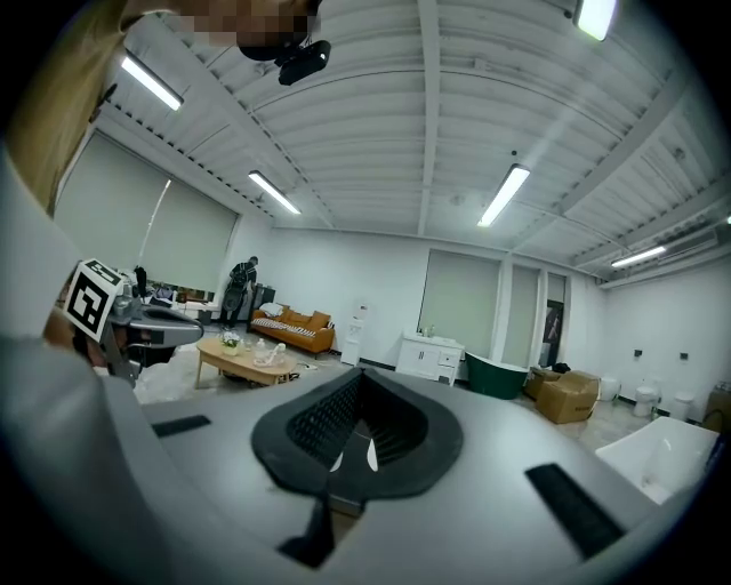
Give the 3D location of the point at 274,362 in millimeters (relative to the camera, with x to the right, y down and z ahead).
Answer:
(-805, 673, 1379)

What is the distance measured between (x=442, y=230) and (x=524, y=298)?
2.24m

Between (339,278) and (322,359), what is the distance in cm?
168.0

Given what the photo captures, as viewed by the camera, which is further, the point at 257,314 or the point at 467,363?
the point at 257,314

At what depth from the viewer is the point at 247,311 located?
3880 millimetres

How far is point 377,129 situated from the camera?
4.566ft

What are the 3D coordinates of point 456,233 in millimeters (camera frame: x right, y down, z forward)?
(1764, -1042, 3014)

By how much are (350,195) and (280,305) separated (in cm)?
282.3

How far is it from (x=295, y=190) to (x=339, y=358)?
311.7 cm

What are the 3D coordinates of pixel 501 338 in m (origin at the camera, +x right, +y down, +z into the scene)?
(2.634, 0.977, 2.728)

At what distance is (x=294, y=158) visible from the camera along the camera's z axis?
1939 millimetres

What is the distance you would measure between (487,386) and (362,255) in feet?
10.94

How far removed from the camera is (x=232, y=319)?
11.113 ft

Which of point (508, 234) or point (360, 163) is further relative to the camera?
point (508, 234)

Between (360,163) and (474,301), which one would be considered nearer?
(360,163)

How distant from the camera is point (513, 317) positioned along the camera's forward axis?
9.184 ft

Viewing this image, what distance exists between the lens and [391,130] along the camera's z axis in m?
1.37

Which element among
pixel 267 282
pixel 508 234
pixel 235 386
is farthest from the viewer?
pixel 267 282

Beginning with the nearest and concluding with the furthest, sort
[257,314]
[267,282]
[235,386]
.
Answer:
[235,386] < [257,314] < [267,282]

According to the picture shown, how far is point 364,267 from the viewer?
3569mm

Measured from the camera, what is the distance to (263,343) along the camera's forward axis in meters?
1.39

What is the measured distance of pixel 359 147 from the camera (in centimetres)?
167.5

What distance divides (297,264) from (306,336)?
1.83 m
